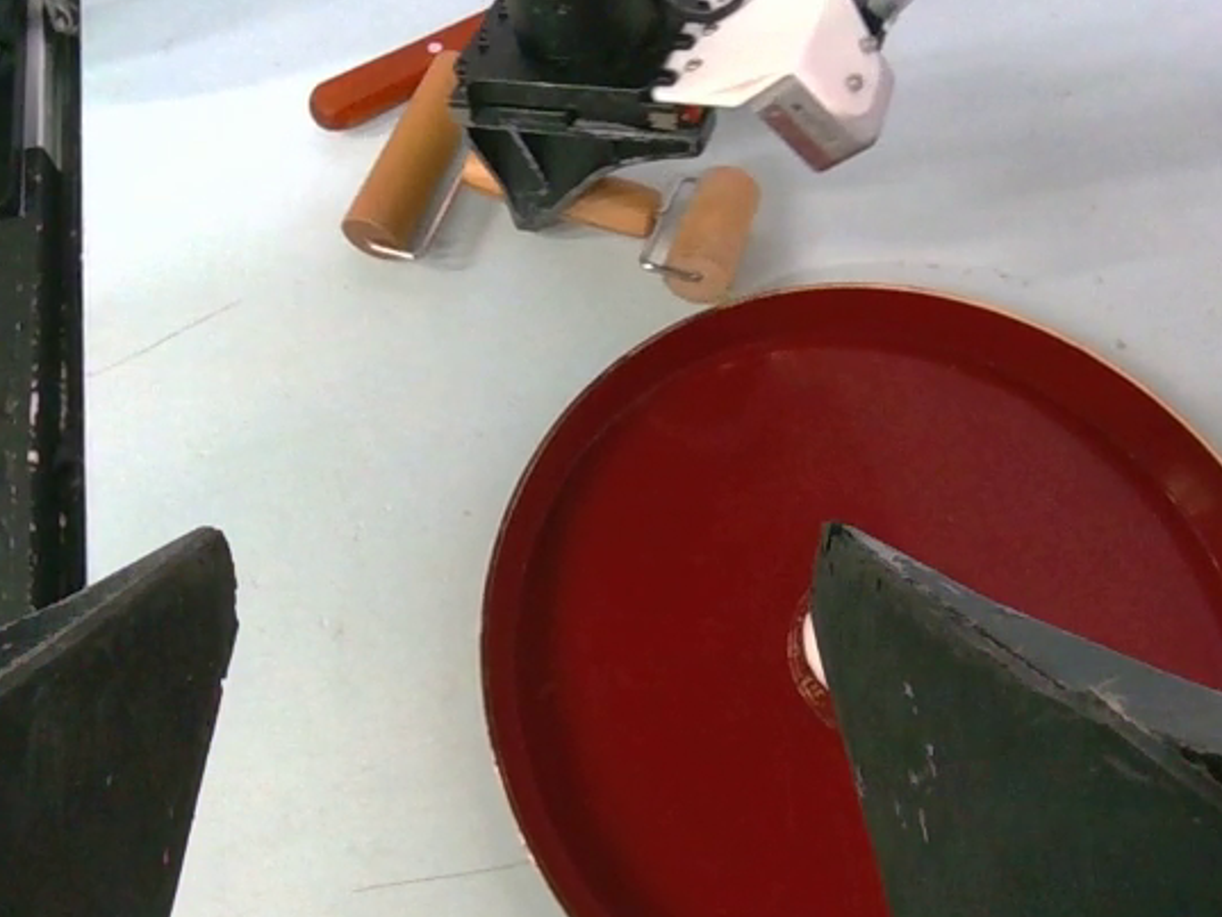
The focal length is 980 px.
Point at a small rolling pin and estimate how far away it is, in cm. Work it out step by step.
Position in the image: (392, 215)
Endpoints: (388, 140), (454, 176)
Size in pixels = √((454 - 388)² + (176 - 140)²) = 75 px
True size ≈ 3.5 cm
Distance = focal length · true size / size in pixels = 980 · 3.5 / 75 = 45.7 cm
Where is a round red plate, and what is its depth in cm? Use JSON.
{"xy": [888, 410], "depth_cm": 41.4}
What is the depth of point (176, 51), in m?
0.52
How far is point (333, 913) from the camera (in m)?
0.35
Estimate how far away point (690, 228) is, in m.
0.43
